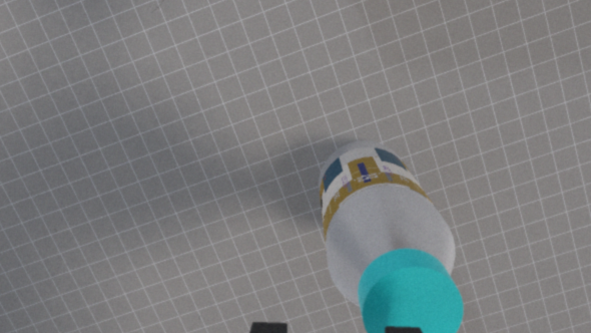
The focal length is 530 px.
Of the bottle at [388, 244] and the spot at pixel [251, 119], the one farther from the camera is the spot at pixel [251, 119].
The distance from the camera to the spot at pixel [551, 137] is 274 mm.
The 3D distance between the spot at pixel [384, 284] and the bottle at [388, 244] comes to 19 mm.
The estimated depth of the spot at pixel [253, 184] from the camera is 282 mm.
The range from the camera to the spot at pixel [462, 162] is 278 mm.
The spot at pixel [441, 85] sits 267 mm from the camera.
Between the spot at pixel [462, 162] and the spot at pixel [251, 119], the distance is 111 mm.
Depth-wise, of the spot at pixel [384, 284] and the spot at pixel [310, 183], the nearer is the spot at pixel [384, 284].
